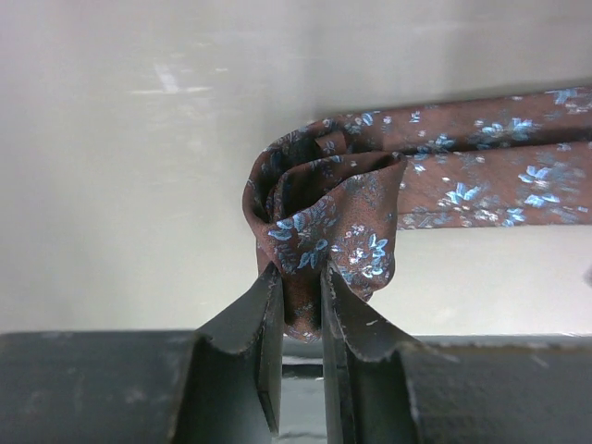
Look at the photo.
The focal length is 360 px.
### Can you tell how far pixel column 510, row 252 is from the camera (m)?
0.210 metres

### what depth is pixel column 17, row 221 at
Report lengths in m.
0.220 metres

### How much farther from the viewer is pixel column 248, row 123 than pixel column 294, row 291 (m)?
0.063 metres

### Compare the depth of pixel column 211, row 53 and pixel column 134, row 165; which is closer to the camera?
Pixel column 211, row 53

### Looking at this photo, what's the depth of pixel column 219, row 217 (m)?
0.211 metres

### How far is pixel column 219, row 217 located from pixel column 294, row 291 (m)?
0.102 metres

